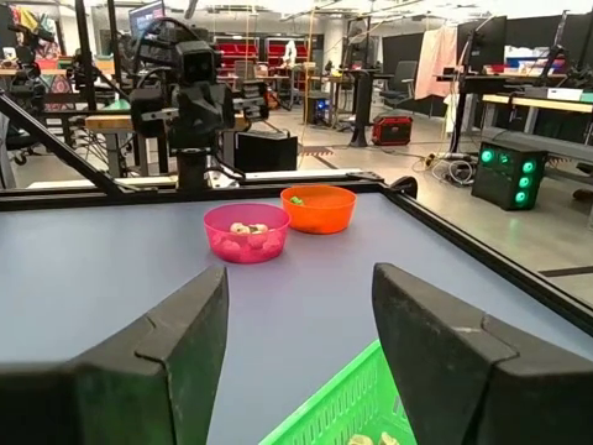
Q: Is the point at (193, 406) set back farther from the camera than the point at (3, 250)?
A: No.
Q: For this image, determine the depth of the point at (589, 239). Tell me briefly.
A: The point at (589, 239) is at a depth of 286 centimetres.
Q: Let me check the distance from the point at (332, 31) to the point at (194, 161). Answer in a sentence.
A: The actual distance between the point at (332, 31) and the point at (194, 161) is close to 443 centimetres.
